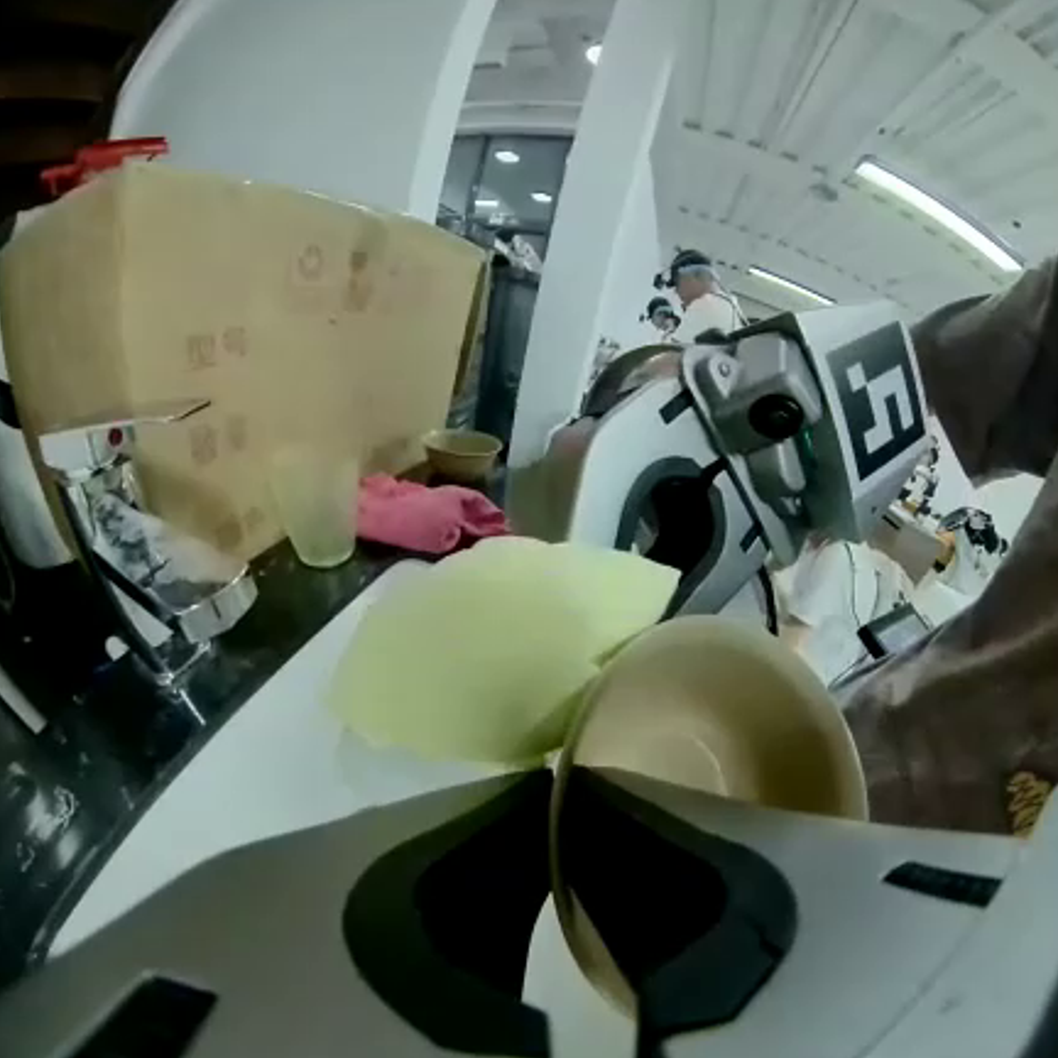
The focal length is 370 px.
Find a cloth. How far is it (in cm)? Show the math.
Pixel: (397, 513)
Opposite edges: (427, 551), (436, 488)
Apparent span = √((436 - 427)² + (551 - 488)²) = 64 px
True span ≈ 6.3 cm
Distance from the camera = focal length · true span / apparent span = 370 · 6.3 / 64 = 36.4 cm
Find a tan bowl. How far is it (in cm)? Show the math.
Pixel: (456, 456)
Opposite edges: (427, 450), (493, 459)
Apparent span = √((493 - 427)² + (459 - 450)²) = 67 px
True span ≈ 9.0 cm
Distance from the camera = focal length · true span / apparent span = 370 · 9.0 / 67 = 49.7 cm
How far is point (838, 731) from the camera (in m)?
0.123
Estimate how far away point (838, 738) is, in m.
0.122
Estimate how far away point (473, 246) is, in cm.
42.2
